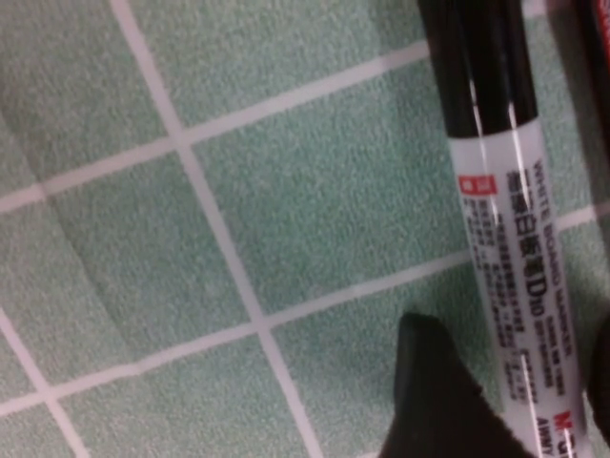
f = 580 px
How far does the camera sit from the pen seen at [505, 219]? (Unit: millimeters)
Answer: 88 mm
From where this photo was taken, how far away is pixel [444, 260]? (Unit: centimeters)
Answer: 11 cm
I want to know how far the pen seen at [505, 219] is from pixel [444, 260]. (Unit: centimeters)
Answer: 2 cm
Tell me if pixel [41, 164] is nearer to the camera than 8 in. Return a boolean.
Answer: true
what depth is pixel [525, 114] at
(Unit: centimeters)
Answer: 8 cm
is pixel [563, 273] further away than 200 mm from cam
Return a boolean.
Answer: false
